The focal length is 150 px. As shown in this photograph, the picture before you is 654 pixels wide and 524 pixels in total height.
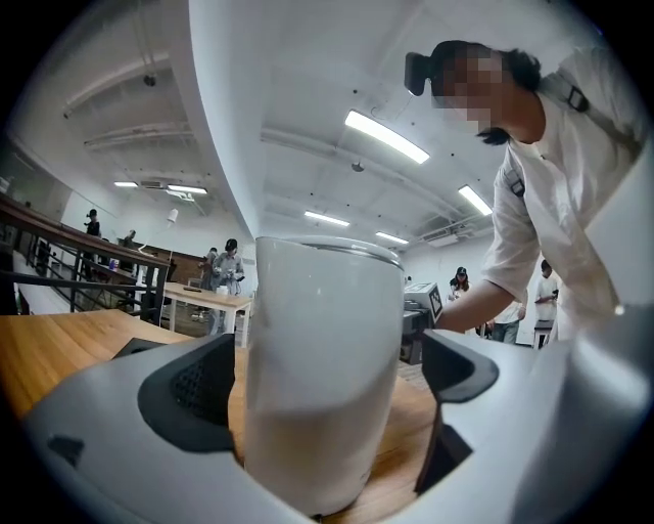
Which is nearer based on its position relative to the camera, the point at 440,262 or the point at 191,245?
the point at 191,245

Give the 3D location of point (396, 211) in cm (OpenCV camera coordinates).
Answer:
(197.6, -143.1, 420.4)

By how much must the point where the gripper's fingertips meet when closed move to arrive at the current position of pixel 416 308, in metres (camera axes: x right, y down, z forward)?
(0.153, 0.036, 0.147)

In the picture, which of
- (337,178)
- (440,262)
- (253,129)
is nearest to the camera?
(253,129)

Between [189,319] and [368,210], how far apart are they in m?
5.254

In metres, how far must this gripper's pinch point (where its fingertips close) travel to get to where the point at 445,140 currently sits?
3.558

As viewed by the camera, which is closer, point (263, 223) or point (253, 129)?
point (253, 129)

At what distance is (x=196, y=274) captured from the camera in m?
3.877

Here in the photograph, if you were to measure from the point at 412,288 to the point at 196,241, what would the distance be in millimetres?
5715

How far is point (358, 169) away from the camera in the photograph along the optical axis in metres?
2.150

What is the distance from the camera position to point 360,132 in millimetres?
2228

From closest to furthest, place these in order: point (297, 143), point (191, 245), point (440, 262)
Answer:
point (297, 143)
point (191, 245)
point (440, 262)

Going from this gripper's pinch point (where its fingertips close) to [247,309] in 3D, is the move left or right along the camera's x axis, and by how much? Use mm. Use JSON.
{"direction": "left", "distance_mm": 1147}

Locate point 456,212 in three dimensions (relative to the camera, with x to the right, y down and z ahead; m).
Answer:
(3.535, -1.335, 3.500)

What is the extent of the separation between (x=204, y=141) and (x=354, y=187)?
10.378ft

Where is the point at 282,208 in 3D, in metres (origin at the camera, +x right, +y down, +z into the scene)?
(-1.482, -1.642, 4.636)

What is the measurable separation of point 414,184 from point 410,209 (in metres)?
1.098

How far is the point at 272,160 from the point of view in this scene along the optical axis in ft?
9.531

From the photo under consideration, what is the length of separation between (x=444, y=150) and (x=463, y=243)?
307.1cm

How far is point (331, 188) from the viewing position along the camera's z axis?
3.694 metres

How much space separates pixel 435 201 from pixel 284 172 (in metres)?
3.819

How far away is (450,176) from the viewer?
2697mm

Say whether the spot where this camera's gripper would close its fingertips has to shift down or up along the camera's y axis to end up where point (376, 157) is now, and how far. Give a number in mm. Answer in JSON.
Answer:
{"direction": "up", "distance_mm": 2118}

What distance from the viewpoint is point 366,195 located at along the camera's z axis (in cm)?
378.4

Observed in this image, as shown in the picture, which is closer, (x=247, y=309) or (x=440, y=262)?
(x=247, y=309)

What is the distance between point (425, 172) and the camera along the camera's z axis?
109.72 inches

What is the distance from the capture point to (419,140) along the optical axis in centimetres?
214.8
